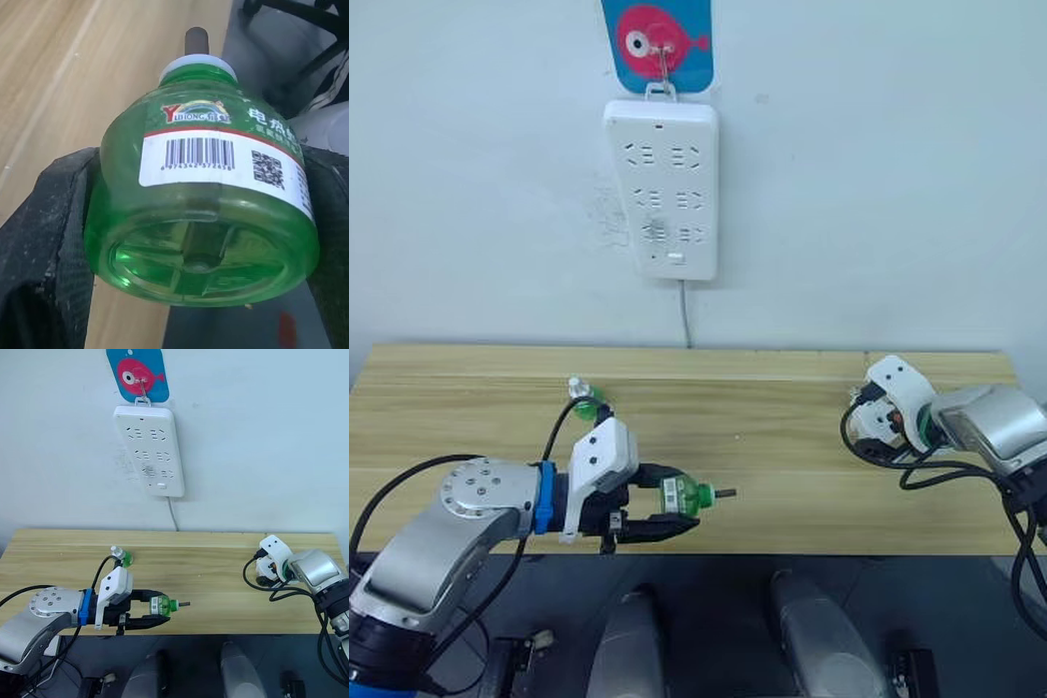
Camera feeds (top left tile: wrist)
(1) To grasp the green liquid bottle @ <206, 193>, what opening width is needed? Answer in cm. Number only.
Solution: 4.7
